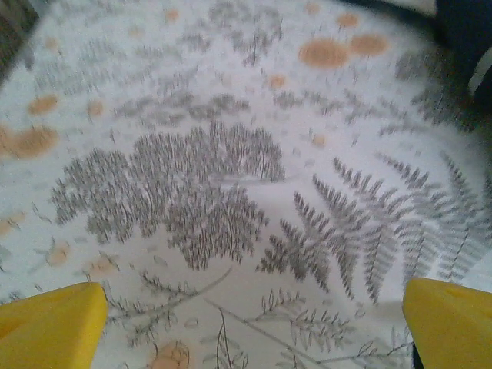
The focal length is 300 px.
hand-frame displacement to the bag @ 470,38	right 14.0 centimeters, up 7.3 centimeters, forward 14.4 centimeters
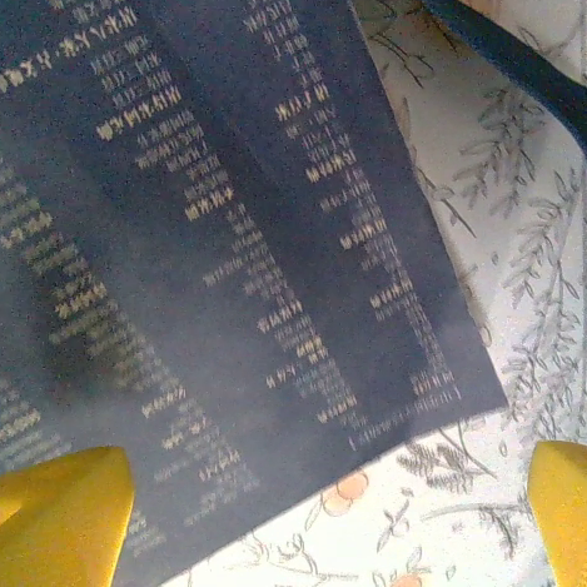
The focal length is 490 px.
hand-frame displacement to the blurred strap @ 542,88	right 5.4 centimeters, up 6.4 centimeters, forward 6.2 centimeters
